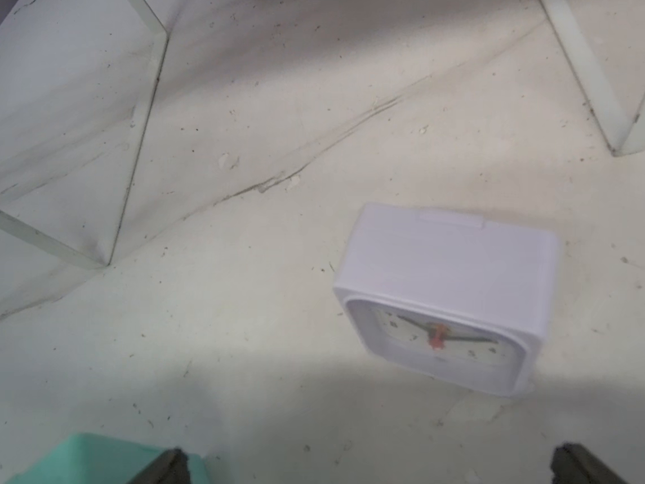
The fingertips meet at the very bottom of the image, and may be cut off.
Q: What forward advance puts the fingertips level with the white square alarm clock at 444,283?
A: 0.027 m.
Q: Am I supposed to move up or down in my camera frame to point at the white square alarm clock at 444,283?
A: Up.
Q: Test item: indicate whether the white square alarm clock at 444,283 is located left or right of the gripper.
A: Right.
